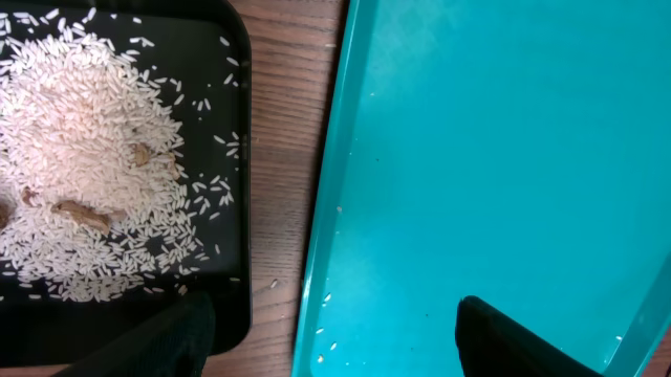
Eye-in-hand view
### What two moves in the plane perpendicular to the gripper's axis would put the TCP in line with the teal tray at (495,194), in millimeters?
106mm to the right / 30mm down

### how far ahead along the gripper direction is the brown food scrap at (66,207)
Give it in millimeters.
about 90mm

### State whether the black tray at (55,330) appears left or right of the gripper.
left

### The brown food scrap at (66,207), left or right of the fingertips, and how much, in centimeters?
14.7cm to the left

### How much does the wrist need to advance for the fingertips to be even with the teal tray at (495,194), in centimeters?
about 13.1cm

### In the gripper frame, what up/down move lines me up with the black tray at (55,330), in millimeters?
88mm down

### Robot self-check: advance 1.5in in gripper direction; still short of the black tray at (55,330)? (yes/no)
yes

